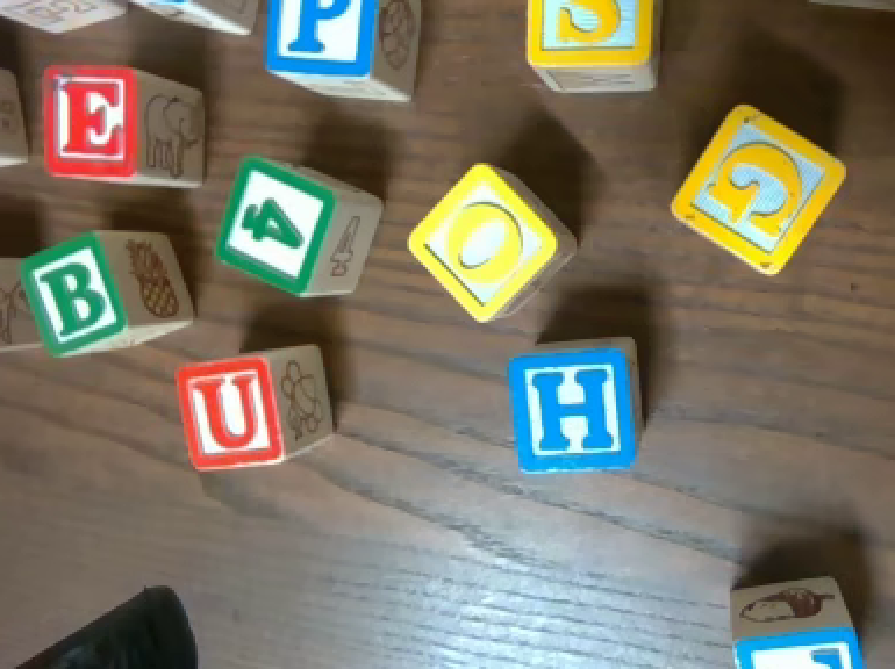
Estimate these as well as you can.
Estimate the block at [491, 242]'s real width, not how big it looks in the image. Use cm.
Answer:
around 3.2 cm
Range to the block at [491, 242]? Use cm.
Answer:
around 19.0 cm
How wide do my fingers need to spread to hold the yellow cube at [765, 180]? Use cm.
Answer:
around 3.0 cm
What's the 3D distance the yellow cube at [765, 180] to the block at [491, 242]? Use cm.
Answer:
around 6.8 cm
